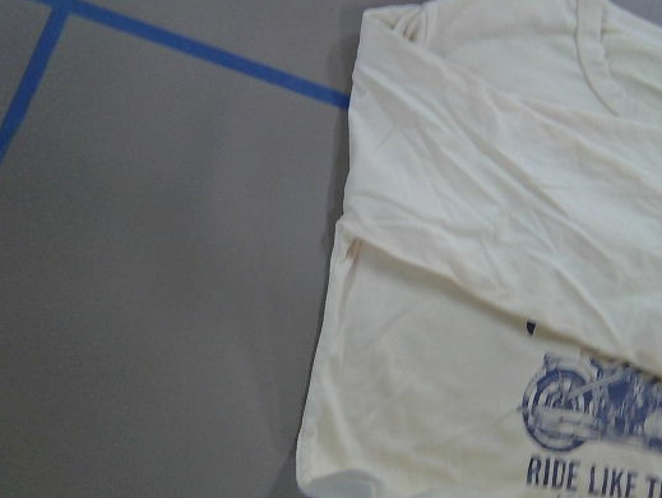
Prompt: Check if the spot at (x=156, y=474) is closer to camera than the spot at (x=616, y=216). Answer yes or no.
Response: Yes.

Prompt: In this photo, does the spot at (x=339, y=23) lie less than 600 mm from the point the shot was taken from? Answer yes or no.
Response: Yes.

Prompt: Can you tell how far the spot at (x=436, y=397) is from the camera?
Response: 352 mm.

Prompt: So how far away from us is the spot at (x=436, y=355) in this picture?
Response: 356 mm.

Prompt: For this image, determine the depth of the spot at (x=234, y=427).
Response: 337 mm.

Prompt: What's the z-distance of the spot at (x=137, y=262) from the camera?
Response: 344 mm.

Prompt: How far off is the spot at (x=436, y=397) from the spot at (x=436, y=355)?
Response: 25 mm.

